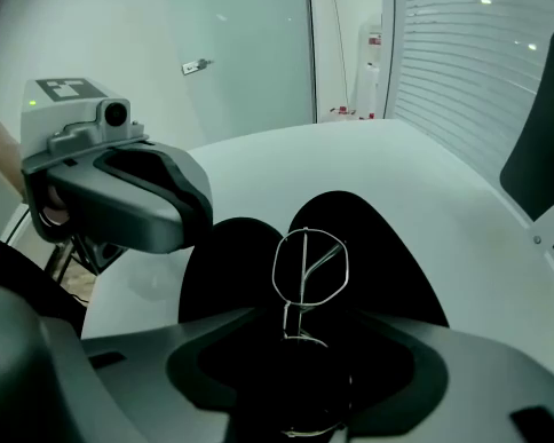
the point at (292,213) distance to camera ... 19.2 cm
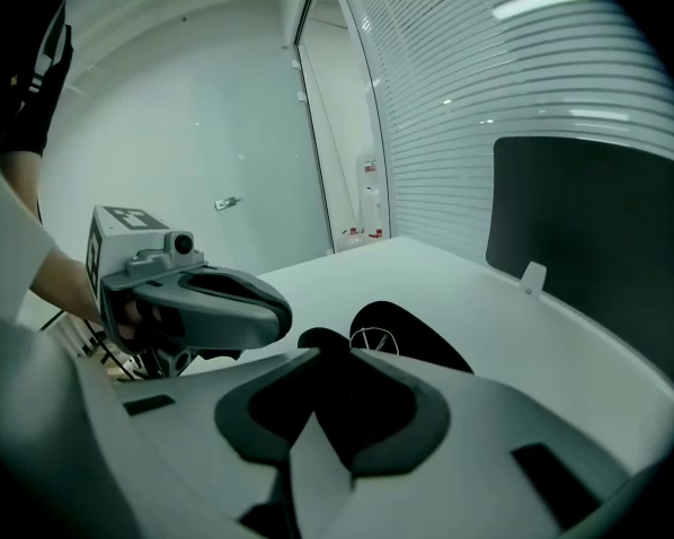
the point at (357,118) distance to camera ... 137.4 cm
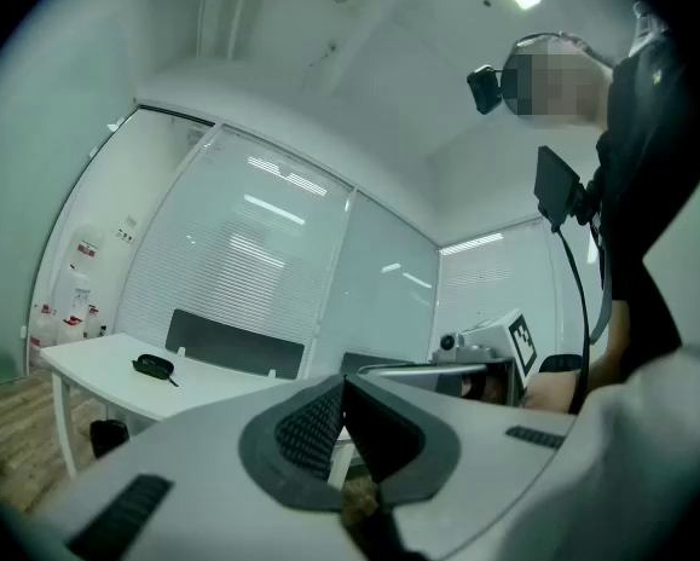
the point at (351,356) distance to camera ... 127.8 cm
